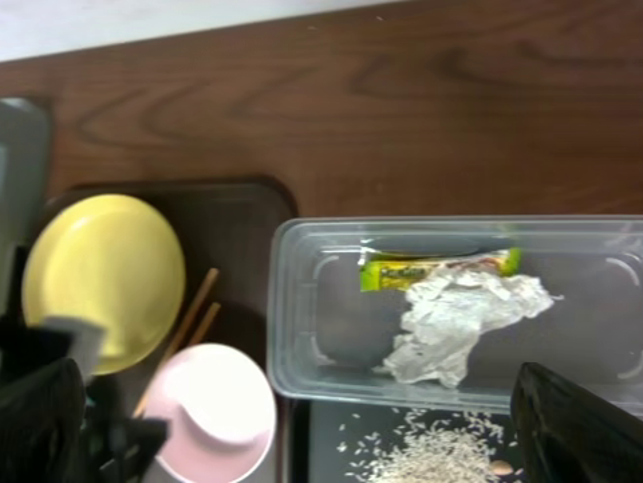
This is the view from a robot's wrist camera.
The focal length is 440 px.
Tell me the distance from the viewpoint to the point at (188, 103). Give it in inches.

19.1 inches

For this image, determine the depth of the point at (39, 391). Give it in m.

0.079 meters

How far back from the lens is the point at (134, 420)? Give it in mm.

295 millimeters

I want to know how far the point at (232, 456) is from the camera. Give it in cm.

39.9 centimeters

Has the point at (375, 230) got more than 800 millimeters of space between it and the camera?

no

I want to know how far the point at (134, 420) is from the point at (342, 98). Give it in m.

0.355 meters

